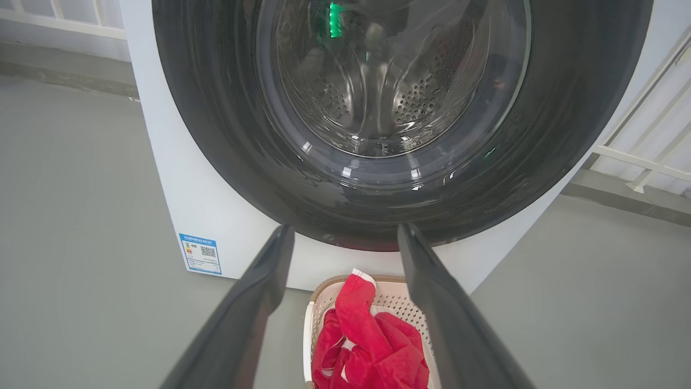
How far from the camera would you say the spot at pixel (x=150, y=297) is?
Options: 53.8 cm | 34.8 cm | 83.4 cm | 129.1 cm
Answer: 53.8 cm
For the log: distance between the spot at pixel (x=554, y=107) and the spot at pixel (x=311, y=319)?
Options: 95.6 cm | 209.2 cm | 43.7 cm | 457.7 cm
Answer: 43.7 cm
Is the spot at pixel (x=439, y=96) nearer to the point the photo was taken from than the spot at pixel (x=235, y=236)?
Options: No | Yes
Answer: Yes
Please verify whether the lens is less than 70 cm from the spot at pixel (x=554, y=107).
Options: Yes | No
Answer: Yes
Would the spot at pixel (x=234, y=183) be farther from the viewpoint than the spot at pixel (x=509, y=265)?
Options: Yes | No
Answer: No
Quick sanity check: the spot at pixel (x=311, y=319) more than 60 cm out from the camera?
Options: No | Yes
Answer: No
